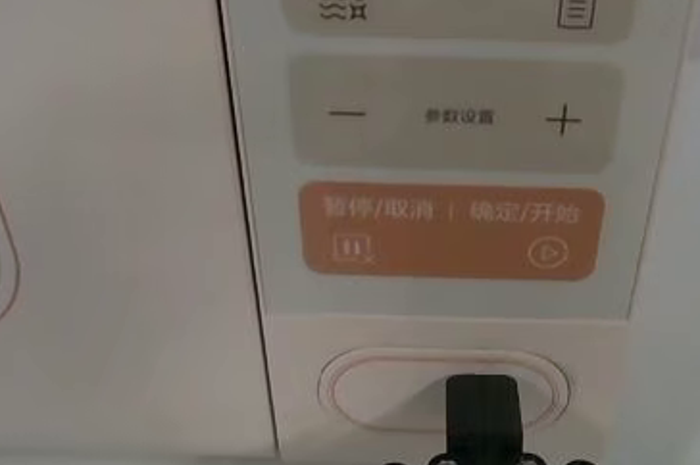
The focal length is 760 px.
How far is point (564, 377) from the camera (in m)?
0.170
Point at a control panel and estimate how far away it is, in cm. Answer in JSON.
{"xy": [454, 14], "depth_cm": 12.6}
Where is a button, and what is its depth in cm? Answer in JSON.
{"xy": [377, 391], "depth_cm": 17.3}
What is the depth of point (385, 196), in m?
0.145
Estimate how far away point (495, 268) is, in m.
0.154
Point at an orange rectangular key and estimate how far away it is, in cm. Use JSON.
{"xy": [454, 229], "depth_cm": 14.9}
